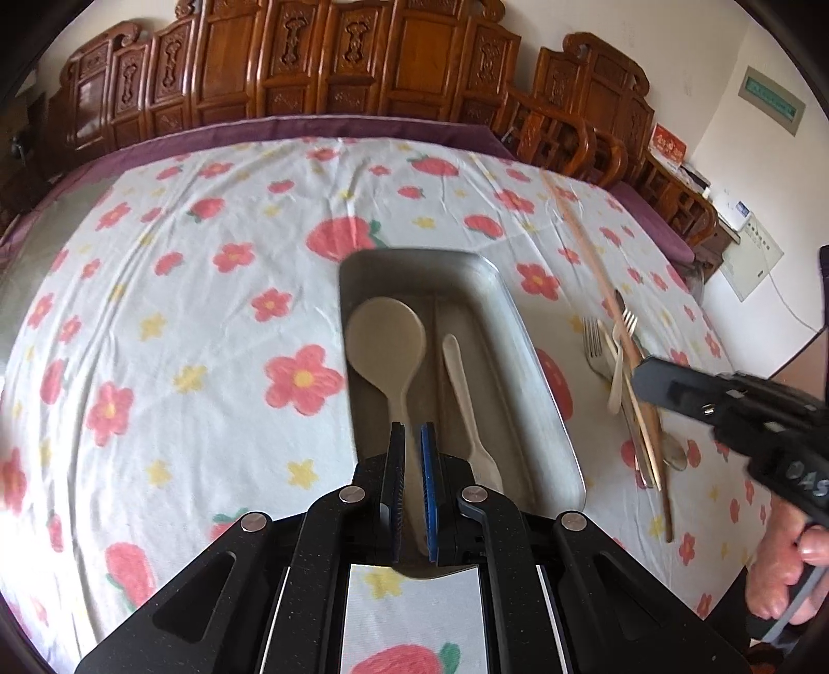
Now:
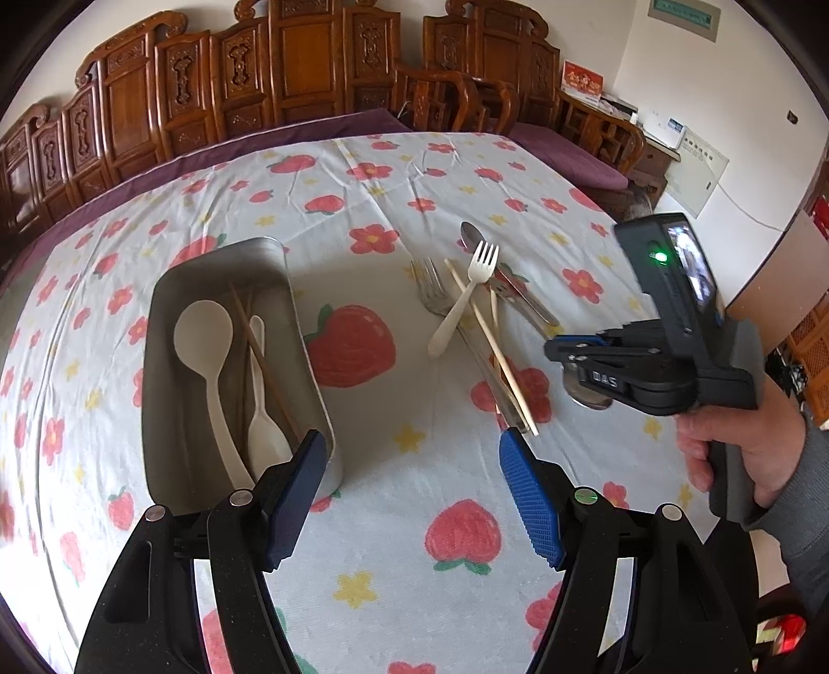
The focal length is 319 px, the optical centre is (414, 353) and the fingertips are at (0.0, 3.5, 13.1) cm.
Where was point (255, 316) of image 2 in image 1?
[450, 334]
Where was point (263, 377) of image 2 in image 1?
[470, 408]
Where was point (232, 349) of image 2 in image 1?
[422, 367]
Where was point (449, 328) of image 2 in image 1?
[619, 390]
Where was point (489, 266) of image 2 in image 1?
[631, 336]
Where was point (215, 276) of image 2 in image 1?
[398, 274]
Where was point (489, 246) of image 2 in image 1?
[631, 316]
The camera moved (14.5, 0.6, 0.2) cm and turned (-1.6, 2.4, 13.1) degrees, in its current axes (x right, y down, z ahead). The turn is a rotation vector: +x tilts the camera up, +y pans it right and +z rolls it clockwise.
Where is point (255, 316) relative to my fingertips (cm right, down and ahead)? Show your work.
Match in image 1: (450, 334)
Lens distortion: too large to triangulate
Estimated depth: about 24.4 cm
Right of the camera: about -13.3 cm
Down from the camera: about -3.1 cm
Offset = (right, down, depth) - fingertips = (-13.3, -3.1, 24.4) - (0.0, 3.5, 13.1) = (-13.3, -6.6, 11.3) cm
Would closing now pinch that exact spot? no
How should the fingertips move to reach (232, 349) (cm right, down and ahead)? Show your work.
Match in image 1: (422, 367)
Lens distortion: too large to triangulate
Estimated depth: about 23.4 cm
Right of the camera: about -15.0 cm
Down from the camera: about -0.3 cm
Offset = (right, down, depth) - fingertips = (-15.0, -0.3, 23.4) - (0.0, 3.5, 13.1) = (-15.0, -3.8, 10.3) cm
Would closing now pinch that exact spot? no
